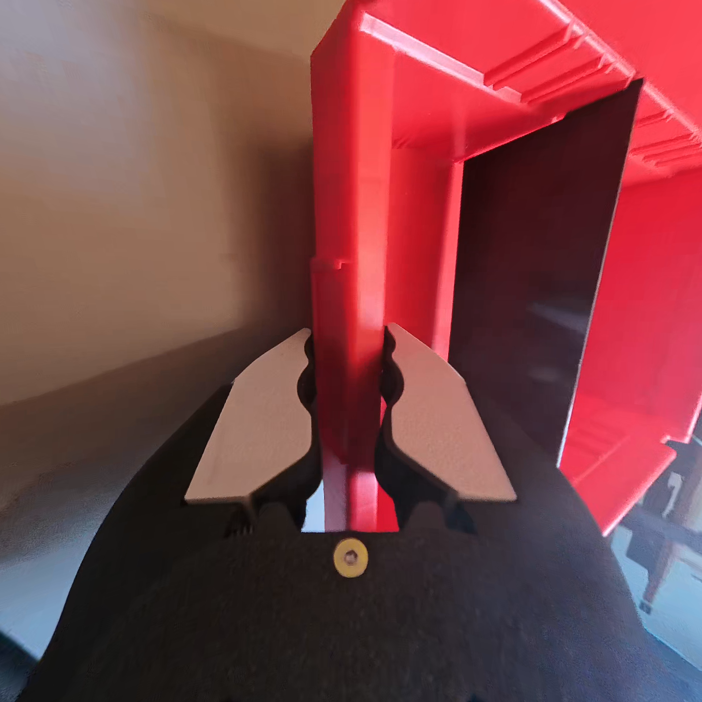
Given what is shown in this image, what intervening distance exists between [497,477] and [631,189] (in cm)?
29.6

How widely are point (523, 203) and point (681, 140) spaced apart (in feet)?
0.339

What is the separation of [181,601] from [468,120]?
0.172 m

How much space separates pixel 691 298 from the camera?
221mm

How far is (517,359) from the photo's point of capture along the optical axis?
0.499 feet

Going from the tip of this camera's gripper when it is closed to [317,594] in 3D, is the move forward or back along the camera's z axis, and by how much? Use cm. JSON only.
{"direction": "back", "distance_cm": 9.9}

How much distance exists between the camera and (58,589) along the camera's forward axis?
11.8 cm

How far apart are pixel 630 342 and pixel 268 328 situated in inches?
11.99

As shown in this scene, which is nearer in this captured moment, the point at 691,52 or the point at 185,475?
the point at 185,475

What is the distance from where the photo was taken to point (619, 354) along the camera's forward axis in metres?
0.263

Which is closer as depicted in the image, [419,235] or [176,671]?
[176,671]

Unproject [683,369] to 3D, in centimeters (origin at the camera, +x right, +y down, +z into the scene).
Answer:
(26.2, 1.5, 23.2)

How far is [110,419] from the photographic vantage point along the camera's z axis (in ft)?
0.374

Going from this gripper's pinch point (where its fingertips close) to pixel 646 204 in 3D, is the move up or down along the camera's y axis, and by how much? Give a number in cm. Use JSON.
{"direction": "up", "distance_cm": 10.6}

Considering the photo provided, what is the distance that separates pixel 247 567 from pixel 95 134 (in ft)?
0.431

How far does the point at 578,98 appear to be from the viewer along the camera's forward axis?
11.2 cm

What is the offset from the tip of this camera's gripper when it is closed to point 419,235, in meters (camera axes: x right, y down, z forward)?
(0.038, -0.055, 0.016)

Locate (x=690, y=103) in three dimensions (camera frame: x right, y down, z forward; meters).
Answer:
(0.141, -0.103, 0.122)

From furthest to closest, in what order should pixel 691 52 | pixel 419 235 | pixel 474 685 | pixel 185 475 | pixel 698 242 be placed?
1. pixel 698 242
2. pixel 419 235
3. pixel 691 52
4. pixel 185 475
5. pixel 474 685

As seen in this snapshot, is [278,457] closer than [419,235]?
Yes

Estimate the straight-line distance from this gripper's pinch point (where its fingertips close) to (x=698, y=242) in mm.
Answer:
271

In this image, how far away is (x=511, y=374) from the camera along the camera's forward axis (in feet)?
0.512

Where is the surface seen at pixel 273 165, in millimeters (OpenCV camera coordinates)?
(-32, -78, 124)

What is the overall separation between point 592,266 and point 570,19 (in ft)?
0.257

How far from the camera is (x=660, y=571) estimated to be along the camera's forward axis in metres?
1.346

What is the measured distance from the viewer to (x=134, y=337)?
11.2cm

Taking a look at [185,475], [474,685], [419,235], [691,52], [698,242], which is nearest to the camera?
[474,685]
